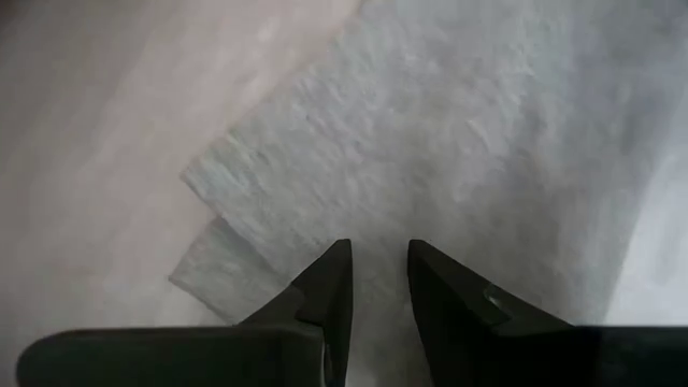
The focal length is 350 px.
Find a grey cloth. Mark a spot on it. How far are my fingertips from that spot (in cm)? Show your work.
Where the fingertips would meet: at (379, 257), depth ~ 11.0 cm
Grey cloth: at (467, 132), depth ~ 11.9 cm
Forward = object depth - fingertip depth = 11.9 - 11.0 = 0.9 cm
Right of the fingertips ~ 3.1 cm
Down from the fingertips ~ -4.1 cm
Total distance = sqrt(forward**2 + right**2 + down**2) = sqrt(0.9**2 + 3.1**2 + (-4.1)**2) = 5.2 cm
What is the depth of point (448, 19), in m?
0.126
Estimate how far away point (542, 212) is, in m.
0.115
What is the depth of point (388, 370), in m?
0.109
